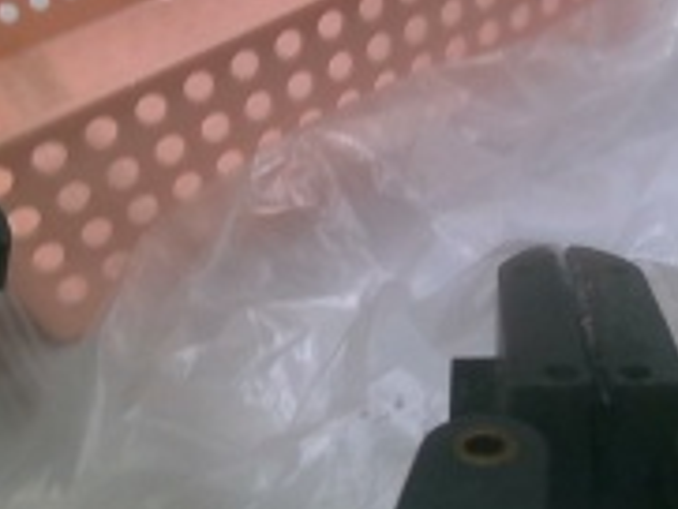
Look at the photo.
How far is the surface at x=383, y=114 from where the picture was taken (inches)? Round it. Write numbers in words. Eleven inches
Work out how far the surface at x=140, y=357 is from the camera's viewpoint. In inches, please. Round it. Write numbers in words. Eleven inches
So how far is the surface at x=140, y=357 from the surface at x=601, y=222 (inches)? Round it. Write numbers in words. Six inches
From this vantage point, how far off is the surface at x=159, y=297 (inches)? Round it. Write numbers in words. Eleven inches
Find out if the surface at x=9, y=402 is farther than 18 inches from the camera No
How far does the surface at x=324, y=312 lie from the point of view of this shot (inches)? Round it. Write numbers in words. Eleven inches
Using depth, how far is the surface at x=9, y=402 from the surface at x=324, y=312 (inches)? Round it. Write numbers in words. Four inches
